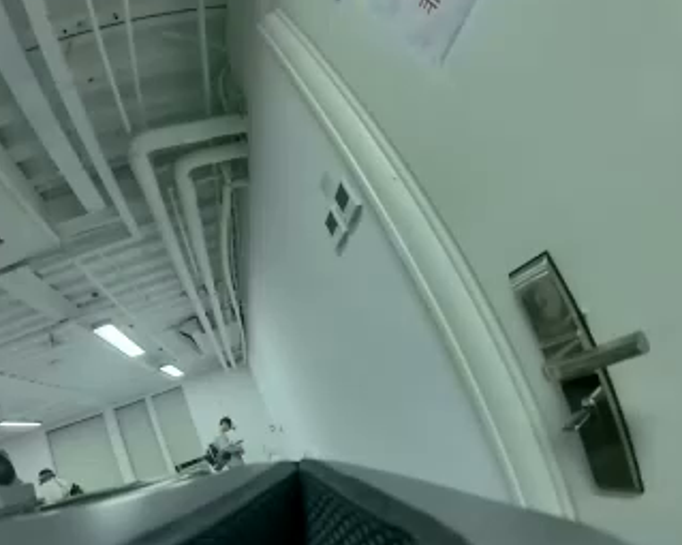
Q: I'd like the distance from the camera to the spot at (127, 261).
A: around 212.3 cm
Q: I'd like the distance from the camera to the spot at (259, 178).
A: around 137.5 cm
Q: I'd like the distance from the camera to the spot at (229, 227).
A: around 196.0 cm
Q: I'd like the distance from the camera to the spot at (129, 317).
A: around 258.1 cm
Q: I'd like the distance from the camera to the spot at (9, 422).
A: around 246.2 cm
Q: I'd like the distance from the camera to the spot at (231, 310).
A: around 300.0 cm
